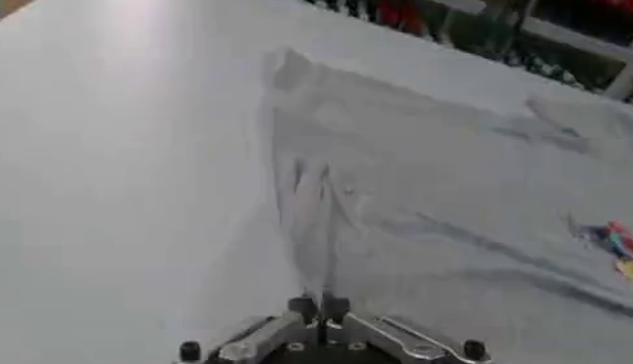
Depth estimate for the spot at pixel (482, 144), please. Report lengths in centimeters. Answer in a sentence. Its depth is about 43.3 centimeters.
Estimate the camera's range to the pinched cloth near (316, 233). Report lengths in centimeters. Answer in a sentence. It's about 26.2 centimeters away.
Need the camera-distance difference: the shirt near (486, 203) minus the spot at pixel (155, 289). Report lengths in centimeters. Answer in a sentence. Depth difference is 14.2 centimeters.
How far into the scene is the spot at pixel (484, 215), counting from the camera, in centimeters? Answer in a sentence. It's roughly 33.5 centimeters from the lens.
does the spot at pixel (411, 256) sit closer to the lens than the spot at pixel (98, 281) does No.
